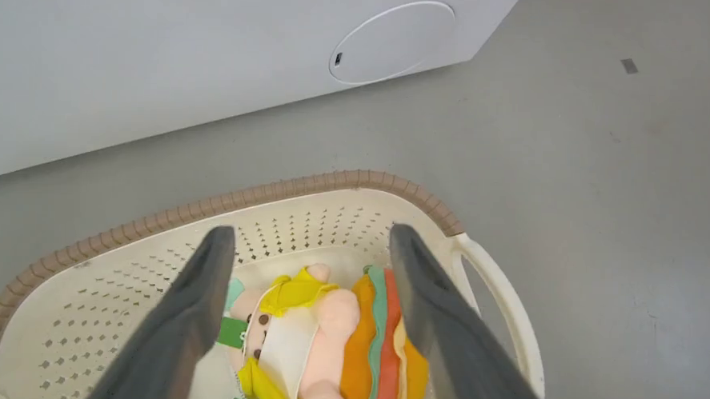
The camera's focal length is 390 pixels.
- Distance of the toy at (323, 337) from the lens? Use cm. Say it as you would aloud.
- Twenty-nine centimetres
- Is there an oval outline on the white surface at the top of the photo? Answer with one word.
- Yes
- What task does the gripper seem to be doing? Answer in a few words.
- Picking up soft toys from a basket
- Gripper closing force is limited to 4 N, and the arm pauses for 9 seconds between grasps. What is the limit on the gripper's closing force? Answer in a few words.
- 4 N
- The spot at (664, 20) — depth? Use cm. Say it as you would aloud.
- Fifty-three centimetres
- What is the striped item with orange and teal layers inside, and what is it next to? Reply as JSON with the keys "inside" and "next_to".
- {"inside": "basket", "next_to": "plush doll"}
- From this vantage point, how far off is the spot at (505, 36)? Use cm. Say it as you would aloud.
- Forty-nine centimetres
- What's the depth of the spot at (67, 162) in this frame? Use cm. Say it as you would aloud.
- Thirty-seven centimetres
